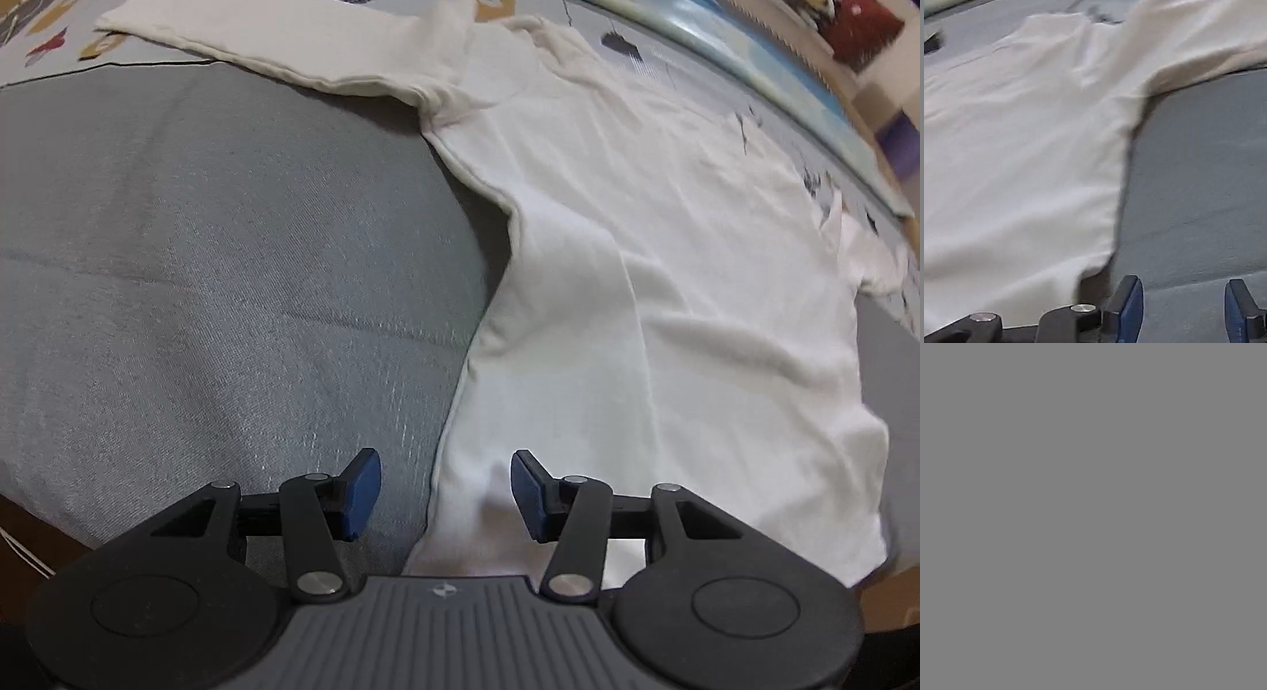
Seen from the camera, the spot at column 1150, row 100 lies at a depth of sixteen inches.
Ranking the spot at column 1124, row 53 and the spot at column 935, row 81 by depth, the farther comes out as the spot at column 935, row 81.
The spot at column 1046, row 52 appears at a camera distance of nineteen inches.
Between the spot at column 1079, row 241 and the spot at column 952, row 72, the one more in the foreground is the spot at column 1079, row 241.
The depth of the spot at column 998, row 78 is twenty inches.
Straight-line distance, the spot at column 1046, row 52 to the spot at column 1079, row 241: ten inches.
The Euclidean distance from the spot at column 935, row 81 to the spot at column 952, row 72 measures one inch.
